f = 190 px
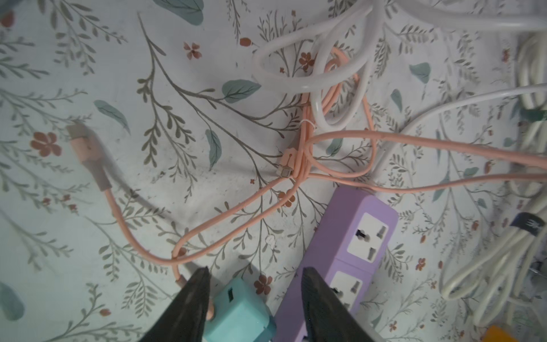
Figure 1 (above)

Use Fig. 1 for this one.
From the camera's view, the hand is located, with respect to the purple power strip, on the left.
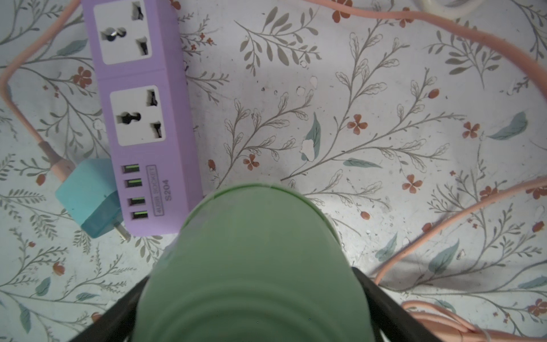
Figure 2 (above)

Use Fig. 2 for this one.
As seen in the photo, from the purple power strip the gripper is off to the right.
